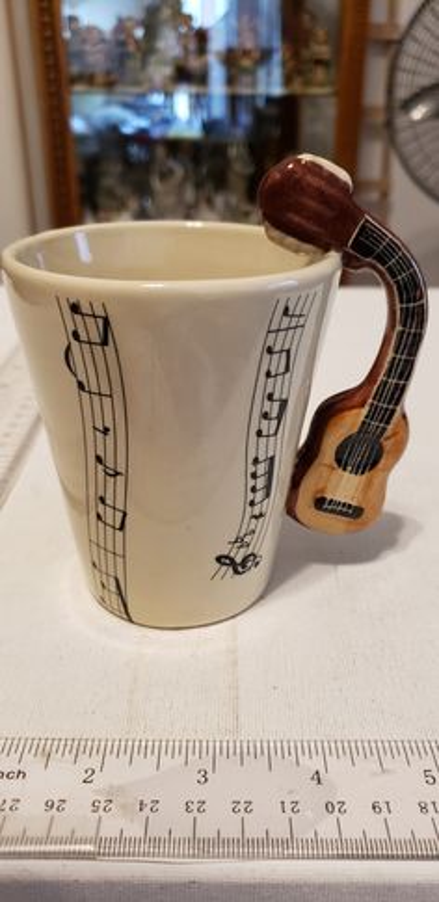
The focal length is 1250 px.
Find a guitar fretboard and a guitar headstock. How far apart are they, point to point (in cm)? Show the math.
Guitar fretboard: pixel (404, 315), depth ≈ 33.9 cm
Guitar headstock: pixel (309, 201), depth ≈ 32.3 cm
Gap across the image ≈ 3.9 cm
Depth gap = 33.9 - 32.3 = 1.6 cm
Distance = √(gap across the image² + depth gap²) = √(3.9² + 1.6²) = 4.2 cm
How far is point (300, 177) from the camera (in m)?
0.321
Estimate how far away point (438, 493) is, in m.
0.426
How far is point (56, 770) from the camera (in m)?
0.297
